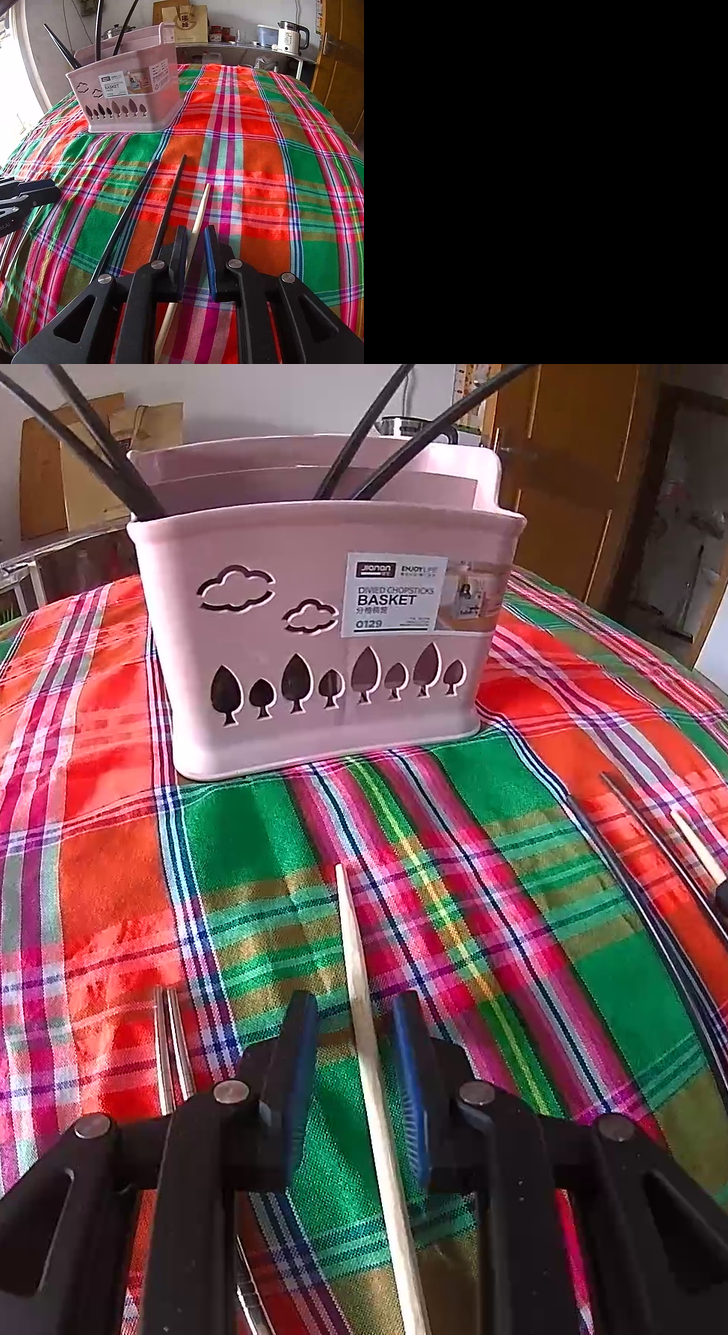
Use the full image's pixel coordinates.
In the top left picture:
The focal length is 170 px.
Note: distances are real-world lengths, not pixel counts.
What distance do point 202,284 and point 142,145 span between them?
16.3cm

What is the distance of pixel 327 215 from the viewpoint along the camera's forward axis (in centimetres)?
11.4

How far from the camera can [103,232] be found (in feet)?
0.446

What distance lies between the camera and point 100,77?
16.9 cm

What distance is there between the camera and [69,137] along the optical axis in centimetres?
25.0

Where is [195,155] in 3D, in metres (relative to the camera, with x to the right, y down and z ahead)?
(0.014, -0.027, 0.177)

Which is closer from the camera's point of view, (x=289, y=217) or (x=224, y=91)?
(x=289, y=217)

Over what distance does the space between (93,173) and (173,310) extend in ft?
0.537

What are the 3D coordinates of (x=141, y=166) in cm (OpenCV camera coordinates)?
(-4.3, -1.6, 17.9)

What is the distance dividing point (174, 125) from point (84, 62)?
0.611 ft

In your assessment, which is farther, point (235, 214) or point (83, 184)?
point (83, 184)

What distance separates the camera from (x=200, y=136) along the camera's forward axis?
196 millimetres

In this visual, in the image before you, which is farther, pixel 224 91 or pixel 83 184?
pixel 224 91

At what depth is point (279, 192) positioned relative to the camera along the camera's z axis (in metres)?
0.137

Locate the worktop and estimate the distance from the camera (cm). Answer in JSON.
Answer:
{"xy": [279, 157], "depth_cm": 16.2}

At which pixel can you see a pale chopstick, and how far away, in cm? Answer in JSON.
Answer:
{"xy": [200, 213], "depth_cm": 13.6}

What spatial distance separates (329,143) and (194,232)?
21.9cm

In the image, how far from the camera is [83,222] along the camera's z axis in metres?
0.144

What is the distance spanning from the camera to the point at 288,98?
269 mm
